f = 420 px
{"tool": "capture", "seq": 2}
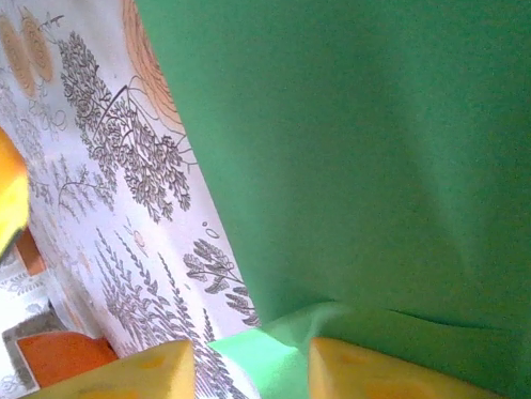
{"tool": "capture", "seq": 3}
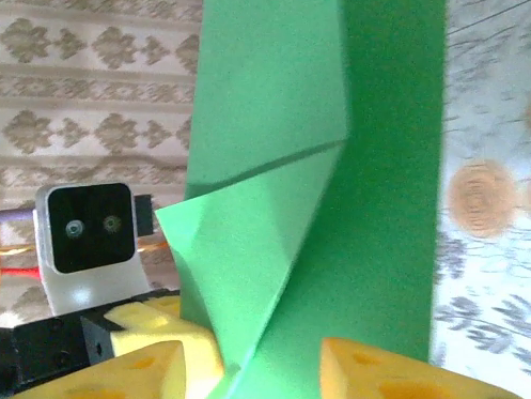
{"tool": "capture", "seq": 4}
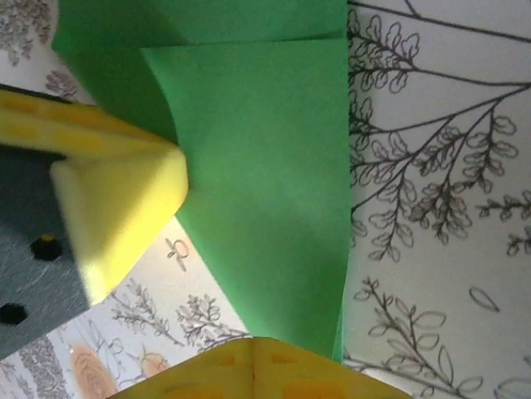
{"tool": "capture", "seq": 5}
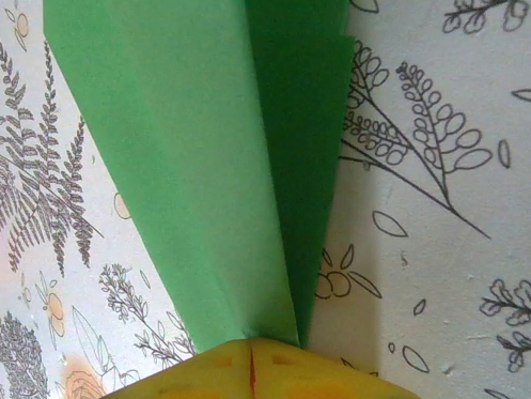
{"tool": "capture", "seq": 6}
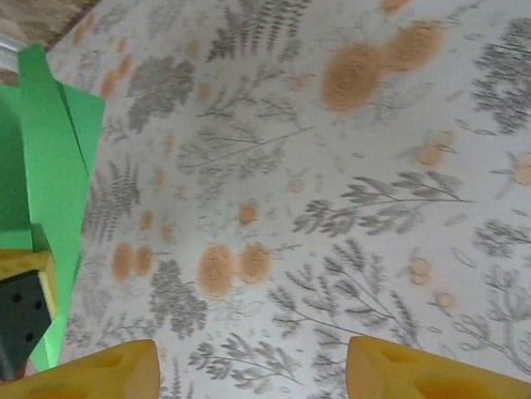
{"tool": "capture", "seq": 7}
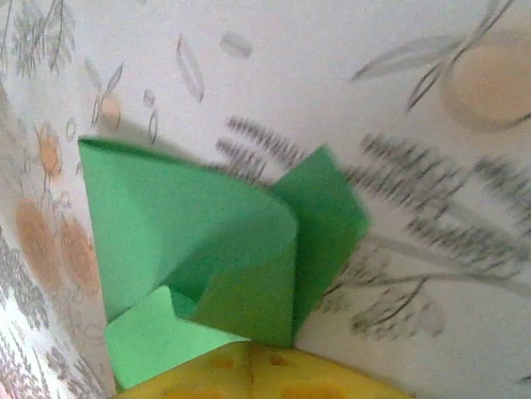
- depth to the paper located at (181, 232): 9.5 cm
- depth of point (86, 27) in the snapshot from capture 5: 10.9 cm
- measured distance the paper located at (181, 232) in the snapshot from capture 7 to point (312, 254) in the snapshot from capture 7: 3.4 cm
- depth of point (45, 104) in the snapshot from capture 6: 23.1 cm
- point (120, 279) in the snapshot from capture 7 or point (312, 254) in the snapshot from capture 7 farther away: Point (120, 279) in the snapshot from capture 7
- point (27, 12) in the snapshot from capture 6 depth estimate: 67.3 cm
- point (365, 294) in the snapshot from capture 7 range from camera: 7.1 cm
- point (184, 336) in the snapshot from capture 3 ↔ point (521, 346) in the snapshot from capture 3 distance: 16.6 cm
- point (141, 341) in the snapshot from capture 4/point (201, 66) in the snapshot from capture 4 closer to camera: Point (201, 66) in the snapshot from capture 4
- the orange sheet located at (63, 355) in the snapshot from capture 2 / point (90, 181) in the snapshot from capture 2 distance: 18.0 cm
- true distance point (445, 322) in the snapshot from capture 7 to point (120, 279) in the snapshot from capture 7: 9.0 cm
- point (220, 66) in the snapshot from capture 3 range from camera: 14.2 cm
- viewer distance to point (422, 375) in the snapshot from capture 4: 8.9 cm
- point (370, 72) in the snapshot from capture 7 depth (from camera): 6.0 cm
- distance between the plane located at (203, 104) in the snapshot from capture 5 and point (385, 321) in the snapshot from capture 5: 5.4 cm
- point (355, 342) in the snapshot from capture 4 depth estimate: 9.7 cm
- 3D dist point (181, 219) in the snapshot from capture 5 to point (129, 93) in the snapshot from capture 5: 3.4 cm
